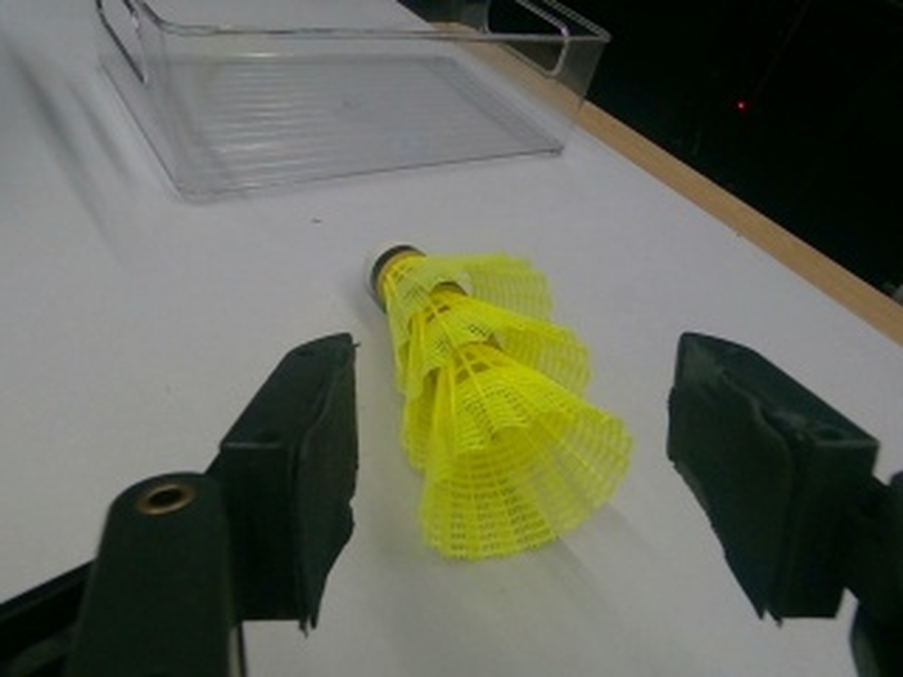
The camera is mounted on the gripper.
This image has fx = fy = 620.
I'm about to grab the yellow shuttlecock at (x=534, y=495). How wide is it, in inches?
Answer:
About 2.4 inches.
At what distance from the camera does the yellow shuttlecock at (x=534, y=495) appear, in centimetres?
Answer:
Maybe 19.8 centimetres.
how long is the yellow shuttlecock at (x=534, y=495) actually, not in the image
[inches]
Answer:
That's around 3.9 inches.
